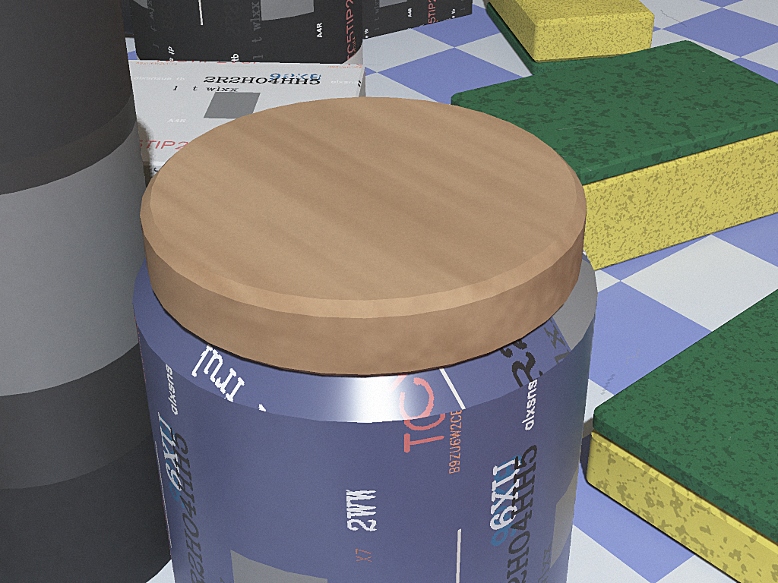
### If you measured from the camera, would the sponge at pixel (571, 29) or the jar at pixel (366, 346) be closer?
The jar

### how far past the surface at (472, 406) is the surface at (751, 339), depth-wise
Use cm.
Approximately 12 centimetres

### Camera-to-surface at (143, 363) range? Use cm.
Approximately 22 centimetres

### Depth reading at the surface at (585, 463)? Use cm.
Approximately 31 centimetres

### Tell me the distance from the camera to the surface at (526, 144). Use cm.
Approximately 23 centimetres

